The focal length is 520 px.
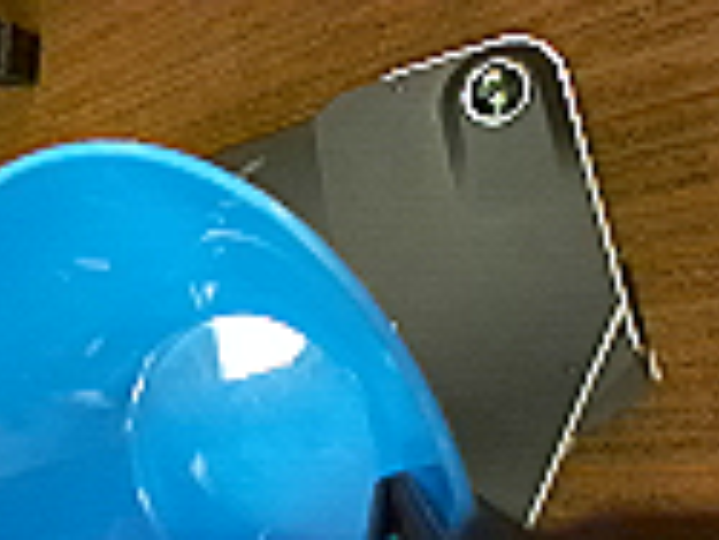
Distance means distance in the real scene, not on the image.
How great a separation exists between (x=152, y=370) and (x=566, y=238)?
13.09 inches

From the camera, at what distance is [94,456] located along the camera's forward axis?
7.15 inches

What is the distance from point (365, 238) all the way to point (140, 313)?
1.032ft

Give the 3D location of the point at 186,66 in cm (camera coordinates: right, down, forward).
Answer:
(-28.0, -33.2, 83.2)

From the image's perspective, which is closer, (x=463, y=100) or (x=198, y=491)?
(x=198, y=491)

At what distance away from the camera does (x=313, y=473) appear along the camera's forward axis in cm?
16.8

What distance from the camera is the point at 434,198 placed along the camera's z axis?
46.1 centimetres

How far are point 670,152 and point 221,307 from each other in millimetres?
495

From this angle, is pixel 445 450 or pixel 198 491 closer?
pixel 445 450

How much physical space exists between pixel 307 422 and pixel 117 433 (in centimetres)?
7.6

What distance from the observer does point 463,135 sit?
0.46 meters

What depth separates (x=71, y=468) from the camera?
17.6 centimetres

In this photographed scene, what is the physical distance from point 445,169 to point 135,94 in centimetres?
64.4

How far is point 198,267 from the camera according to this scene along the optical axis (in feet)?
0.54

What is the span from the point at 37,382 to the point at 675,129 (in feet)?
1.86

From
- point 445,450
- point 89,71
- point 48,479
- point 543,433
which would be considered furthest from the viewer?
point 89,71

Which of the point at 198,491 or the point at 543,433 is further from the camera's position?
the point at 543,433

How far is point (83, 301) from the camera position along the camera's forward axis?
6.85 inches

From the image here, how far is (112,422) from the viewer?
189 millimetres

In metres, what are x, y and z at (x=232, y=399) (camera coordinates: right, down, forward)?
(-0.044, 0.045, 0.179)

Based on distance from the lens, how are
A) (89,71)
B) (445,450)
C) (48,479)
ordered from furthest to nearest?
(89,71)
(48,479)
(445,450)

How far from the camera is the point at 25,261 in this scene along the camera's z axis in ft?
0.52

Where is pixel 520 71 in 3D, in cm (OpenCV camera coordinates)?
(13.5, -16.7, 44.3)
